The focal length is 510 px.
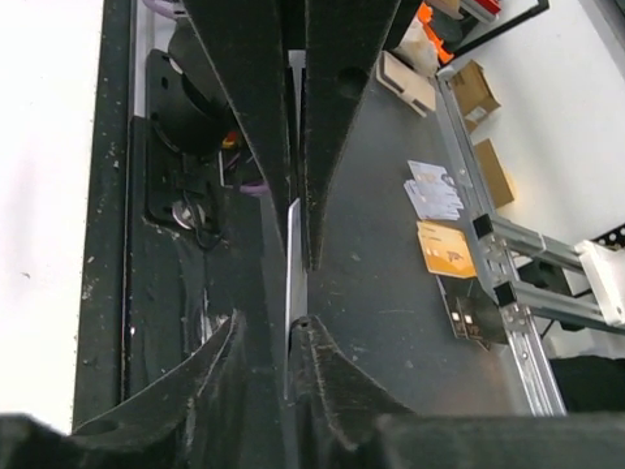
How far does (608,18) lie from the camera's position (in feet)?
7.627

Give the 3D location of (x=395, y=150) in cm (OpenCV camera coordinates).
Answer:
(11.5, -11.7, 72.5)

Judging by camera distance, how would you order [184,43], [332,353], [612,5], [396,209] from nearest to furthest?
[332,353]
[184,43]
[396,209]
[612,5]

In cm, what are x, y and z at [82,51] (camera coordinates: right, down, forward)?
(-20.9, -16.6, 46.1)

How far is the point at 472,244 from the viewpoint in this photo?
728 mm

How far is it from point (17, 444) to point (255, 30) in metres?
0.102

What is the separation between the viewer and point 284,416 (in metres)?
0.404

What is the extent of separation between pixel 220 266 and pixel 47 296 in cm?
14.4

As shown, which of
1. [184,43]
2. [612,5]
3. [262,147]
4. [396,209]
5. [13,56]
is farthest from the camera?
[612,5]

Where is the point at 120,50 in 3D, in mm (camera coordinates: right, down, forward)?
(-185, -177, 492)

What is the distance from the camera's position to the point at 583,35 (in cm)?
241.4

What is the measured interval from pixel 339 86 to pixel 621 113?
8.145 ft

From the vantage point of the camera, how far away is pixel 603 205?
7.162 ft

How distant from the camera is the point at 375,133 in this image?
2.341ft

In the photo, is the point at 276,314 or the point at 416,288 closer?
the point at 276,314

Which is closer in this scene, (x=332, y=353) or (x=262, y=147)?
(x=332, y=353)

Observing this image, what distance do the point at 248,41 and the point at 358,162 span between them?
544 mm

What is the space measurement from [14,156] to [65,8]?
18.5 centimetres

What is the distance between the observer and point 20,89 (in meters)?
0.401

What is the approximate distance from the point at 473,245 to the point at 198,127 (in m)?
0.447

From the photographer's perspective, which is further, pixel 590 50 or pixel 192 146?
pixel 590 50

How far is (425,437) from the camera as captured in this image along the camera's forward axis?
0.032 meters

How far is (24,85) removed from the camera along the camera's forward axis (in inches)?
15.97
